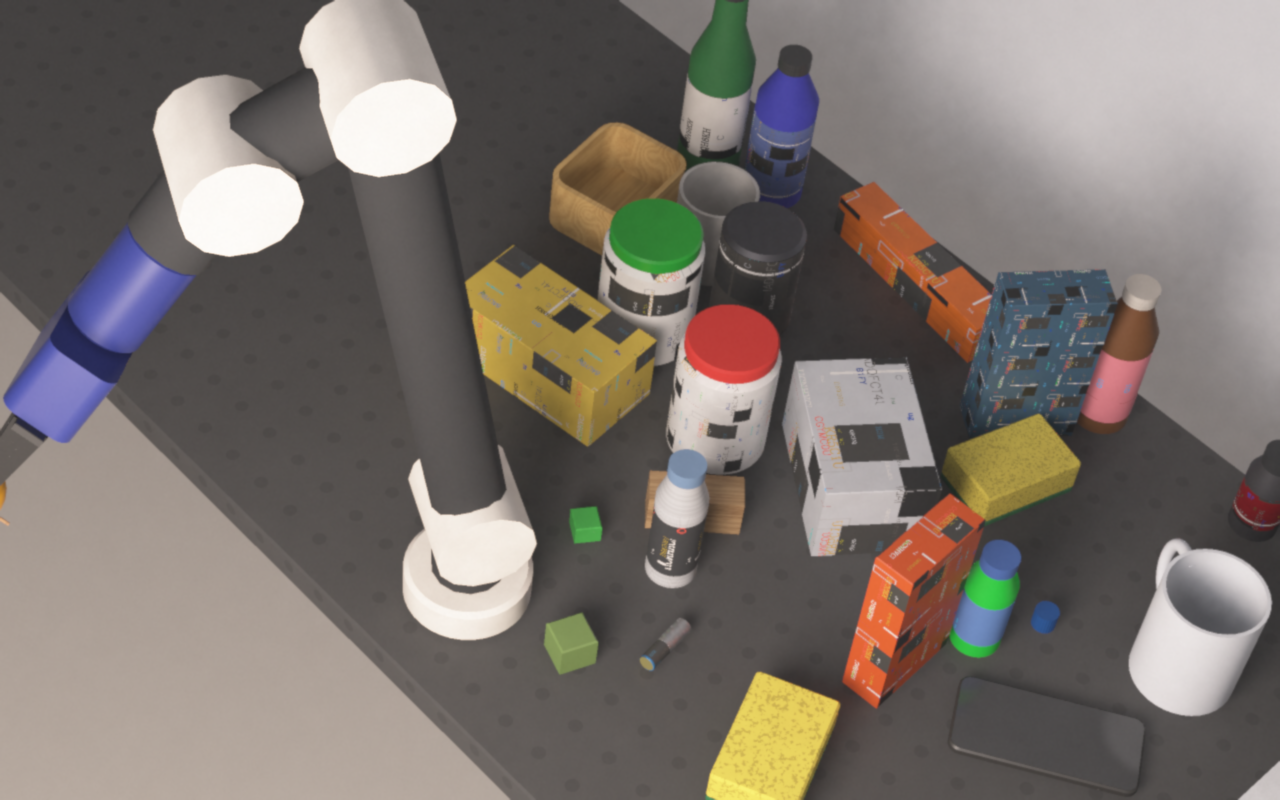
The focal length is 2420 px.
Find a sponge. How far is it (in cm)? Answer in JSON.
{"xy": [1010, 469], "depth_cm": 203.3}
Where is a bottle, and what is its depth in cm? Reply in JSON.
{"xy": [678, 521], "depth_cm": 190.1}
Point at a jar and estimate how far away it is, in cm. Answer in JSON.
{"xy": [724, 387], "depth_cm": 196.3}
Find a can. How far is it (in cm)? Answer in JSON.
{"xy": [760, 260], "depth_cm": 207.2}
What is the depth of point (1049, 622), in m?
1.959
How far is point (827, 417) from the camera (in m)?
1.993
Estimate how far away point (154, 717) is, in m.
2.895
